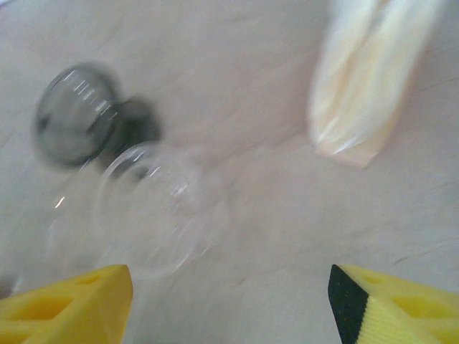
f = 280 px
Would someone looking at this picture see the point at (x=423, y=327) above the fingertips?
No.
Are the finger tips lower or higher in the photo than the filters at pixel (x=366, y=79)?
In the photo, the finger tips appear lower than the filters at pixel (x=366, y=79).
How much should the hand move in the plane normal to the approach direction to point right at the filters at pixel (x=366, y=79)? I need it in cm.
Shift 9.1 centimeters to the right and 4.6 centimeters up.
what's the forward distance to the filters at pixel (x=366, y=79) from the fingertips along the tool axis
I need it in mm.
127 millimeters along the approach axis.
